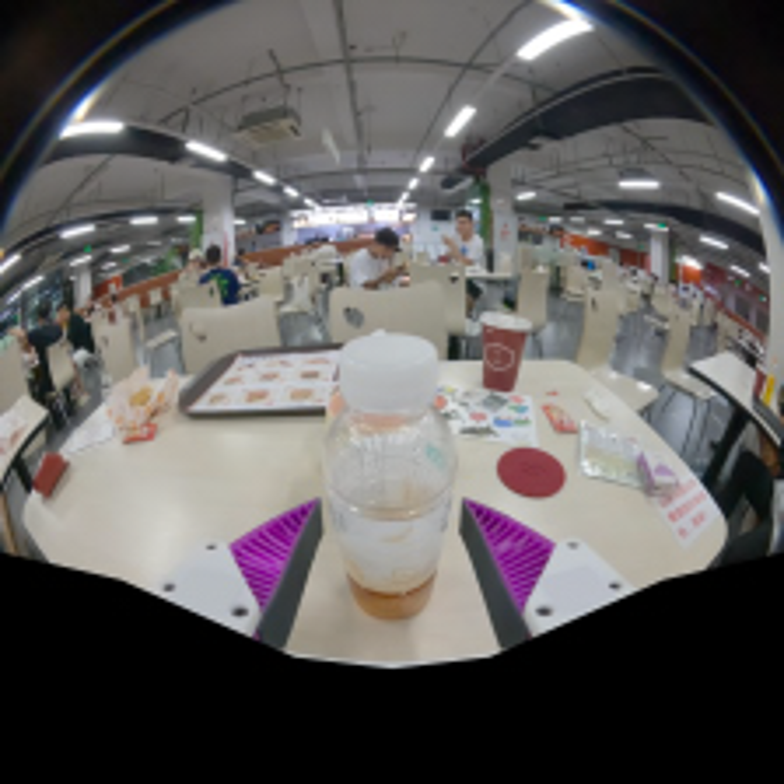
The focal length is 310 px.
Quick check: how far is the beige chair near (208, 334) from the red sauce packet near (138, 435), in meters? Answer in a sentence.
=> I'd say 0.528 meters.
